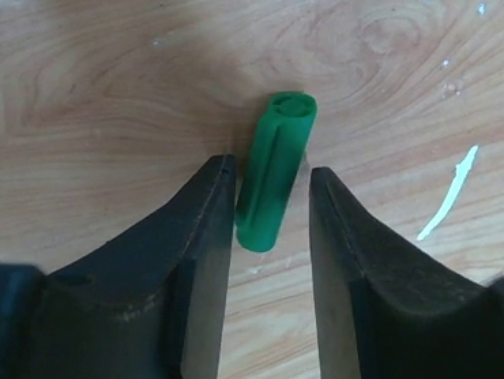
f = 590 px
Q: What's the grasp width for the green marker cap? Use a full sentence.
A: Side to side, the width of the green marker cap is about 1.2 cm.
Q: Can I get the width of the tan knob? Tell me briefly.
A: I don't see a tan knob.
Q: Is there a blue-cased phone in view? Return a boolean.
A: False
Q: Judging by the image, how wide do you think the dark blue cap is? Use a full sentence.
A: I don't see any dark blue cap in this image.
